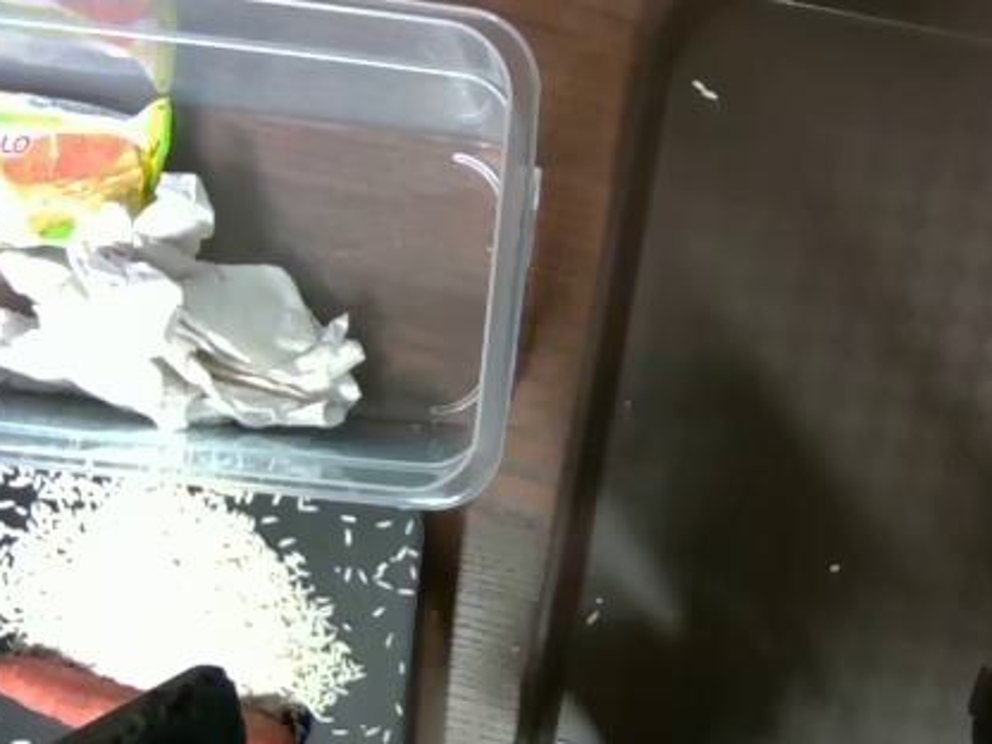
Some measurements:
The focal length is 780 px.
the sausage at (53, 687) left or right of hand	left
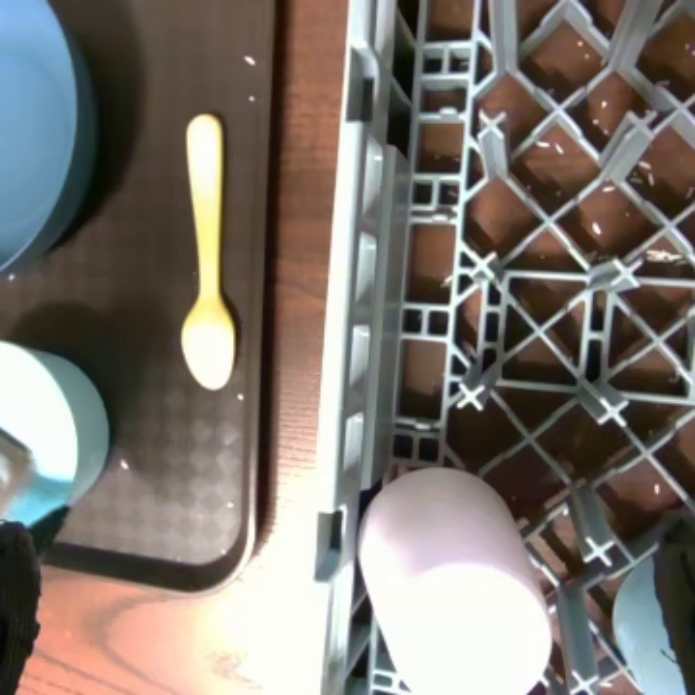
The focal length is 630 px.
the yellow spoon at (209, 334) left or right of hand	left
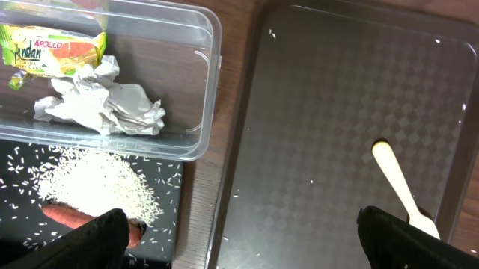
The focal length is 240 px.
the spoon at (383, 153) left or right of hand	right
